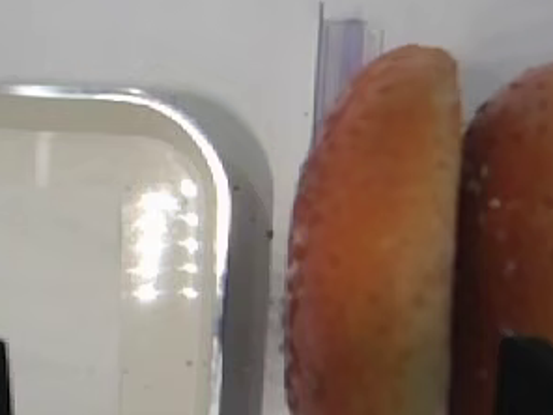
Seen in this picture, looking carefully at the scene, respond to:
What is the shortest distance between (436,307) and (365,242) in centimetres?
1.5

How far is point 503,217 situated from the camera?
0.520 feet

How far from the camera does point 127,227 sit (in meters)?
0.248

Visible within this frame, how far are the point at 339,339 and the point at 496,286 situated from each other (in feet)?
0.106

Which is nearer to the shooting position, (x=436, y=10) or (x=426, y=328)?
(x=426, y=328)

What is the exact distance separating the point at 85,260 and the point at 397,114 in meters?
0.126

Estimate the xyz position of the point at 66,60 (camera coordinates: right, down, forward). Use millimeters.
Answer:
(-58, -40, 248)

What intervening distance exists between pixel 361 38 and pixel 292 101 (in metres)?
0.024

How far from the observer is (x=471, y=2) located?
0.236 metres

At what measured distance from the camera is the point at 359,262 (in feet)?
0.461

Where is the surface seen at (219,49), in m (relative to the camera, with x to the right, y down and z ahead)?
(-0.015, -0.042, 0.243)

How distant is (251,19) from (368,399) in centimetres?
13.2

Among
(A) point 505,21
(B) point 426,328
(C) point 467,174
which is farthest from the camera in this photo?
(A) point 505,21

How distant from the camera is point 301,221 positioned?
0.527 feet

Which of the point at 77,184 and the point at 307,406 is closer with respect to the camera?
the point at 307,406

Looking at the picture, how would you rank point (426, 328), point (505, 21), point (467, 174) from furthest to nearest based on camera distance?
point (505, 21)
point (467, 174)
point (426, 328)

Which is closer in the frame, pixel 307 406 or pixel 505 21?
pixel 307 406

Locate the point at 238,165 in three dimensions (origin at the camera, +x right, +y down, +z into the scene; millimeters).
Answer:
(-10, -11, 244)

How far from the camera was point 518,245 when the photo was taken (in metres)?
0.155

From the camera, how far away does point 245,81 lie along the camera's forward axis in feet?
0.797

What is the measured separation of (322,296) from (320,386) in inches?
0.58

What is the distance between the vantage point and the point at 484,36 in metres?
0.235

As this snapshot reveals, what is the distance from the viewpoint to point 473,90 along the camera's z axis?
0.236 m
